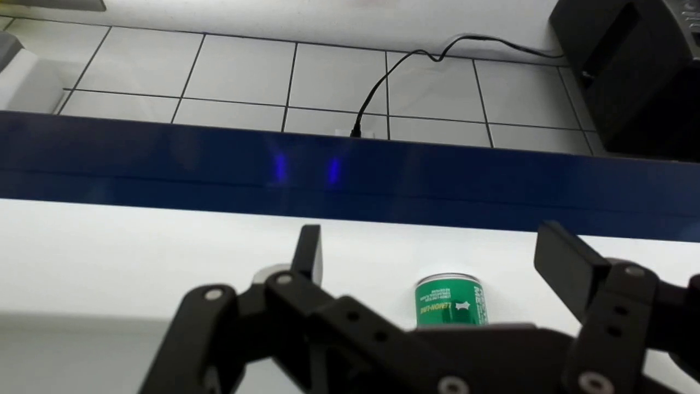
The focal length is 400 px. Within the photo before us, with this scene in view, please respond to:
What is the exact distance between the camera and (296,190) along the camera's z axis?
0.894ft

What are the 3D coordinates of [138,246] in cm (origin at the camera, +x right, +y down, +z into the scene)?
(-16.1, 4.1, 30.0)

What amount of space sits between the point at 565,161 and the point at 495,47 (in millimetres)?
678

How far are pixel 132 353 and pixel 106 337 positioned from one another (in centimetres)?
4.0

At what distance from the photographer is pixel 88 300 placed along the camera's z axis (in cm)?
40.1

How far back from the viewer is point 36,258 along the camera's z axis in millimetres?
321

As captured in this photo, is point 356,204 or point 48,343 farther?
point 48,343

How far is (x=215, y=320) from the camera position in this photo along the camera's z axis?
95mm

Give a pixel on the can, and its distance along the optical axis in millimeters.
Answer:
(449,301), 324 millimeters

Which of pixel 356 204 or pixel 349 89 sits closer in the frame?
pixel 356 204

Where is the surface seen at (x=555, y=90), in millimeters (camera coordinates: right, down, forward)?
(449, -227, 890)

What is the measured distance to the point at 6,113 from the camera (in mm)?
284

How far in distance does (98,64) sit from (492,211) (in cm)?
85.0

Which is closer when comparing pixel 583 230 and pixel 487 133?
pixel 583 230

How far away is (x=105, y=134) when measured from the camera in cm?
28.2

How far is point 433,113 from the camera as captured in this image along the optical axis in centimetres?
81.5

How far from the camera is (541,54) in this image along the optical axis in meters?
0.911

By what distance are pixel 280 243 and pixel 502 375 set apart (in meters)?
0.227
